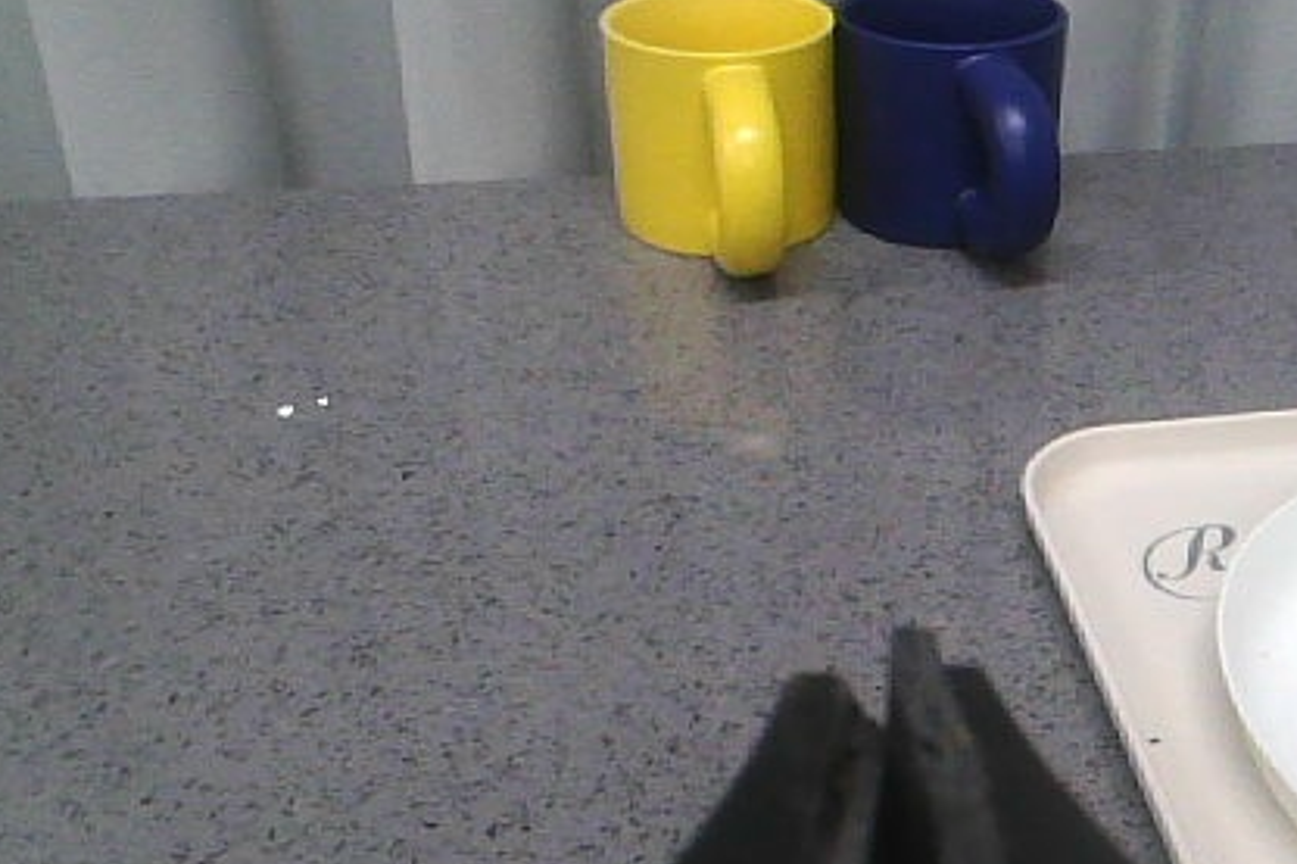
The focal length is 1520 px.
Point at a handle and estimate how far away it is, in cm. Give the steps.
Location: (1005, 213)
Edges: (1008, 60), (1008, 257)
Span in pixels = 257 - 60 = 197 px
Physical span ≈ 7.0 cm
Depth = focal length × physical span / span in pixels = 1520 × 7.0 / 197 = 54.0 cm
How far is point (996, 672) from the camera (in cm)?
38.1
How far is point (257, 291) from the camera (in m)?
0.560
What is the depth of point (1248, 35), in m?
0.665
